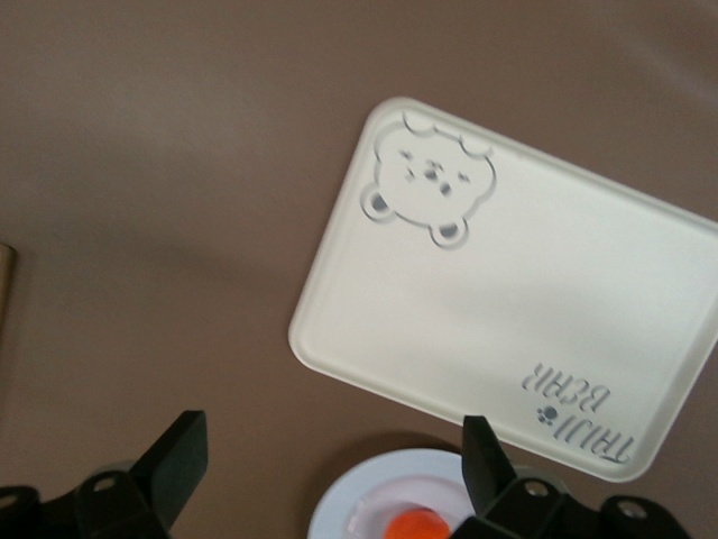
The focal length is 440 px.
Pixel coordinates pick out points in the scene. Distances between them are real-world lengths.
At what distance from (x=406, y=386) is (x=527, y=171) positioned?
0.769 ft

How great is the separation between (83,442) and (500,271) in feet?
1.518

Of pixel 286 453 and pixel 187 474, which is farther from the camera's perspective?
pixel 286 453

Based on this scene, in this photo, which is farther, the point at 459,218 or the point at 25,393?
the point at 25,393

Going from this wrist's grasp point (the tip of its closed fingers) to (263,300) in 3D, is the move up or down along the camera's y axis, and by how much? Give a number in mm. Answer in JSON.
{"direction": "up", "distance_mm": 37}

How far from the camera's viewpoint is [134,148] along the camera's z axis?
0.409 m

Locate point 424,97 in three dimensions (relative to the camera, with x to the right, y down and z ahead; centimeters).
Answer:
(5.6, -16.1, 39.3)

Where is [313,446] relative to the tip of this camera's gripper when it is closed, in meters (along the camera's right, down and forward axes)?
(-0.040, 0.115, 0.282)

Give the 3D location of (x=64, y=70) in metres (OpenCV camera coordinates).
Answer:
(-0.277, -0.189, 0.400)

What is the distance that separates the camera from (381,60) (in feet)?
1.279

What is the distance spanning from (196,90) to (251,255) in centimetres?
16.0

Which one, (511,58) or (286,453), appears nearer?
(511,58)

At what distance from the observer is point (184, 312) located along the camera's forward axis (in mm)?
430

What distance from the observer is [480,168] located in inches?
15.69

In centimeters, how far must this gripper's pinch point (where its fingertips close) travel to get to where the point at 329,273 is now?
26.1

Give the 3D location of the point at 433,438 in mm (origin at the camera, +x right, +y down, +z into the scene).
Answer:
(72, 167, 440)

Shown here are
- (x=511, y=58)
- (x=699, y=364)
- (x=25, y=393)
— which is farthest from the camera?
(x=25, y=393)

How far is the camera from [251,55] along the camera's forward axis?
39.3 centimetres

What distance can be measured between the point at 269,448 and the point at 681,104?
50.9 centimetres

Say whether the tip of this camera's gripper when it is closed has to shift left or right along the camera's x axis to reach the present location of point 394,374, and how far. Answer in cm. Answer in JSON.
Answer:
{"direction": "right", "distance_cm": 4.2}

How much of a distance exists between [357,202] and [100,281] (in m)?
0.266

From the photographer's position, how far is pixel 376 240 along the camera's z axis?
1.349 feet

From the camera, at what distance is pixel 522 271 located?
0.410 meters

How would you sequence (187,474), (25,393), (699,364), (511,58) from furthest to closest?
1. (25,393)
2. (699,364)
3. (511,58)
4. (187,474)

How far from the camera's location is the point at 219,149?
406mm

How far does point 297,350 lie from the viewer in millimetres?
426

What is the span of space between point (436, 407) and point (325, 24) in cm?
37.4
